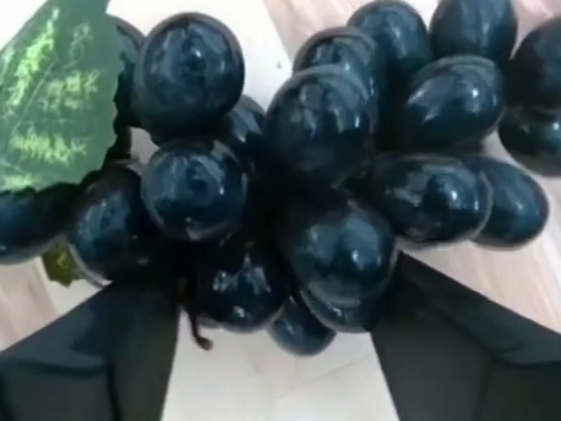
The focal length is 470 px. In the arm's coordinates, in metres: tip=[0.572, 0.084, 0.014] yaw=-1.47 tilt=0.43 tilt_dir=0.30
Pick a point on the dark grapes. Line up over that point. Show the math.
Dark grapes: at (336, 168)
Where the gripper would land: (265, 263)
Offset right in the image ≈ 0.012 m
Offset up in the image ≈ 0.020 m
Image right, in the arm's axes = (cos(yaw), sin(yaw)) = (cos(-1.47), sin(-1.47)) = (0.101, -0.995)
Image up, in the arm's axes = (-sin(yaw), cos(yaw)) = (0.995, 0.101)
Move = offset right × image right + offset up × image up = 0.012 × (0.101, -0.995) + 0.020 × (0.995, 0.101) = (0.021, -0.010) m
Target = tip + move = (0.572, 0.084) + (0.021, -0.010) = (0.593, 0.074) m
Length of the move = √(0.021² + (-0.010)²) = 0.023 m
Lined up before the move (within 0.02 m)? 0.023 ≥ 0.02, so no
